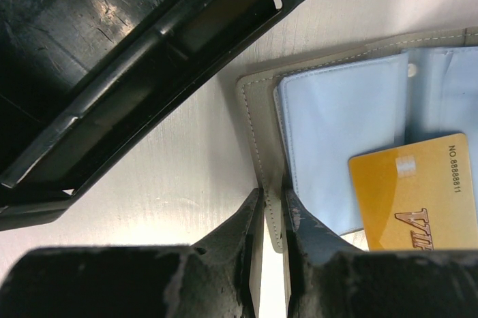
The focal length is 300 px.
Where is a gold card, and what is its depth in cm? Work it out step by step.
Position in the image: (412, 178)
Endpoints: (359, 204), (471, 190)
Apparent size = sqrt((471 - 359)^2 + (204 - 190)^2) = 113 px
Actual size ≈ 5.2 cm
Depth = focal length * actual size / apparent size = 300 * 5.2 / 113 = 13.8 cm
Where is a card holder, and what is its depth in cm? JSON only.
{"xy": [342, 103], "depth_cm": 13.0}
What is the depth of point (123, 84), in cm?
7.7
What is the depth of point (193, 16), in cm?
7.2
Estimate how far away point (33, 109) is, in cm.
10.9
